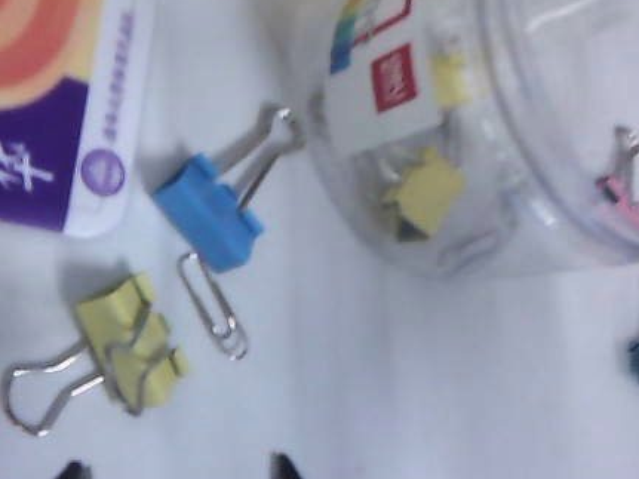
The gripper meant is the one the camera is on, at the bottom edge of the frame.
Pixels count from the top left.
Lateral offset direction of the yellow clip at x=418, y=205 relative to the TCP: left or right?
right

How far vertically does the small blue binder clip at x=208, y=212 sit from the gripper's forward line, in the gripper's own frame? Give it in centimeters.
0.4 up

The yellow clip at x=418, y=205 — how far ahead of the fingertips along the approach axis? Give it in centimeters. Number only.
8.7

